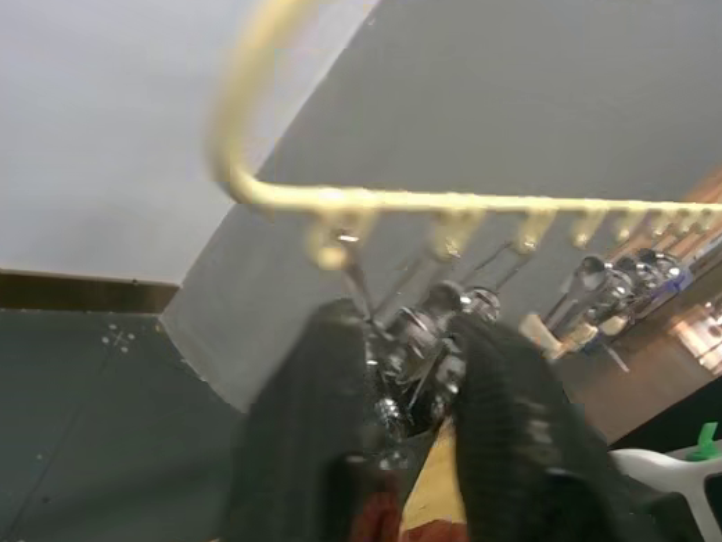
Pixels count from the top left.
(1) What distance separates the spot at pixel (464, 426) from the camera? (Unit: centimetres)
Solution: 7.8
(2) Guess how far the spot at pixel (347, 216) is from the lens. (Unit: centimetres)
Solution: 10.9
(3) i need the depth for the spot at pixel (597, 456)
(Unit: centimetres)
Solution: 6.8
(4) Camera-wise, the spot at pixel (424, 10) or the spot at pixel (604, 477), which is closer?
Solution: spot at pixel (604, 477)
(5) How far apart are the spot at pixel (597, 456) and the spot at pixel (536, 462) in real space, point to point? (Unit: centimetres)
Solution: 0.9
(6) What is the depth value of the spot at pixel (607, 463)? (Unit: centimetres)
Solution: 6.8
